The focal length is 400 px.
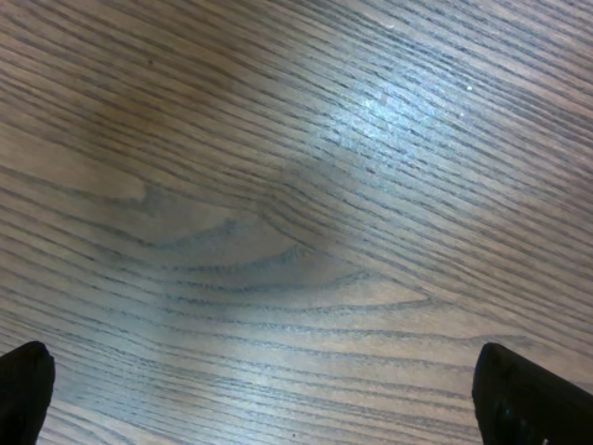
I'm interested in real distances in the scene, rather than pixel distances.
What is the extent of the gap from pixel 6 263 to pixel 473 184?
20.6 centimetres

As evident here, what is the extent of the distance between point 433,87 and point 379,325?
106 millimetres

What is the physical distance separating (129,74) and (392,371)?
17.7 centimetres

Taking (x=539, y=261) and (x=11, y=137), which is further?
(x=539, y=261)

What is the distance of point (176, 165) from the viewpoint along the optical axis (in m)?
0.161

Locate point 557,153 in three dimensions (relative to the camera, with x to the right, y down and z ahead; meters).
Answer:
(0.106, -0.028, 0.173)

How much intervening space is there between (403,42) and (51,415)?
0.779 feet

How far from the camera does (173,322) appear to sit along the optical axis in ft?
0.595

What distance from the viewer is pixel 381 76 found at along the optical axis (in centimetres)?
15.8

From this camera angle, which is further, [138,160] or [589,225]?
[589,225]

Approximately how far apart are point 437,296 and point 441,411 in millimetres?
65

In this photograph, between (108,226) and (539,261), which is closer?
(108,226)

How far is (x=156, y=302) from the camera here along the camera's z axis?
0.178m

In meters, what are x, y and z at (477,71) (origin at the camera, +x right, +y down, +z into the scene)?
(0.069, -0.058, 0.161)

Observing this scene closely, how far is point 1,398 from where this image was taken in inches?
2.71

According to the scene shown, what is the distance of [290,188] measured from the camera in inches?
6.60

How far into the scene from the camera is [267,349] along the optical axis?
189 millimetres

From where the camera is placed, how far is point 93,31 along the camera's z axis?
5.66 inches

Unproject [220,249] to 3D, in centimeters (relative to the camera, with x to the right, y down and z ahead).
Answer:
(-3.3, 1.2, 17.3)

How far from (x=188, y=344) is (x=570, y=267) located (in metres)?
0.176

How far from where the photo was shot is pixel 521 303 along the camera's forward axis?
192 millimetres
